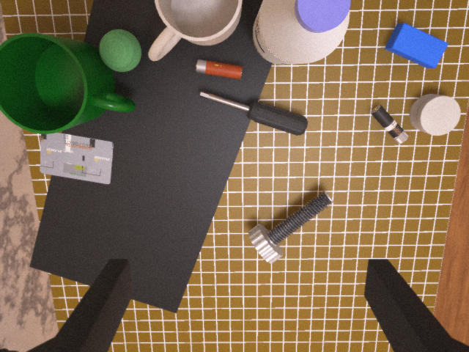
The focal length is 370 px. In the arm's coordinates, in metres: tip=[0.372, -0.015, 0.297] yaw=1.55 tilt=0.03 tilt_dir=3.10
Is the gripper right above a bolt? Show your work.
Bolt: at (278, 233)
Spot straight below the gripper: (241, 143)
Offset right in the picture ≈ 0.044 m
Offset up in the picture ≈ -0.103 m
Picture right, in the arm's axes = (cos(yaw), sin(yaw)) = (cos(1.55), sin(1.55)) = (0.021, 1.000)
Picture up, in the arm's axes = (-sin(yaw), cos(yaw)) = (-1.000, 0.021)
Move = offset right × picture right + offset up × picture up = 0.044 × (0.021, 1.000) + (-0.103) × (-1.000, 0.021) = (0.104, 0.042) m
Target = tip + move = (0.372, -0.015) + (0.104, 0.042) = (0.476, 0.027) m
Length of the move = √(0.104² + 0.042²) = 0.112 m
Lined up (within 0.02 m)? 0.112 ≥ 0.02, so no
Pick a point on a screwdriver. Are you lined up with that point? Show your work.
Screwdriver: at (265, 114)
Spot straight below the gripper: (241, 143)
Offset right in the picture ≈ 0.027 m
Offset up in the picture ≈ 0.037 m
Picture right, in the arm's axes = (cos(yaw), sin(yaw)) = (cos(1.55), sin(1.55)) = (0.021, 1.000)
Picture up, in the arm's axes = (-sin(yaw), cos(yaw)) = (-1.000, 0.021)
Move = offset right × picture right + offset up × picture up = 0.027 × (0.021, 1.000) + 0.037 × (-1.000, 0.021) = (-0.036, 0.028) m
Target = tip + move = (0.372, -0.015) + (-0.036, 0.028) = (0.336, 0.013) m
Length of the move = √((-0.036)² + 0.028²) = 0.046 m
Lined up (within 0.02 m)? 0.046 ≥ 0.02, so no
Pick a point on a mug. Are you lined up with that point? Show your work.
Mug: at (195, 23)
Spot straight below the gripper: (241, 143)
Offset right in the picture ≈ -0.050 m
Offset up in the picture ≈ 0.134 m
Picture right, in the arm's axes = (cos(yaw), sin(yaw)) = (cos(1.55), sin(1.55)) = (0.021, 1.000)
Picture up, in the arm's axes = (-sin(yaw), cos(yaw)) = (-1.000, 0.021)
Move = offset right × picture right + offset up × picture up = -0.050 × (0.021, 1.000) + 0.134 × (-1.000, 0.021) = (-0.135, -0.047) m
Target = tip + move = (0.372, -0.015) + (-0.135, -0.047) = (0.237, -0.062) m
Length of the move = √((-0.135)² + (-0.047)²) = 0.143 m
Lined up (within 0.02 m)? 0.143 ≥ 0.02, so no
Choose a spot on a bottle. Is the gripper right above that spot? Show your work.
Bottle: at (294, 35)
Spot straight below the gripper: (241, 143)
Offset right in the picture ≈ 0.034 m
Offset up in the picture ≈ 0.108 m
Picture right, in the arm's axes = (cos(yaw), sin(yaw)) = (cos(1.55), sin(1.55)) = (0.021, 1.000)
Picture up, in the arm's axes = (-sin(yaw), cos(yaw)) = (-1.000, 0.021)
Move = offset right × picture right + offset up × picture up = 0.034 × (0.021, 1.000) + 0.108 × (-1.000, 0.021) = (-0.107, 0.036) m
Target = tip + move = (0.372, -0.015) + (-0.107, 0.036) = (0.265, 0.021) m
Length of the move = √((-0.107)² + 0.036²) = 0.113 m
Lined up (within 0.02 m)? 0.113 ≥ 0.02, so no
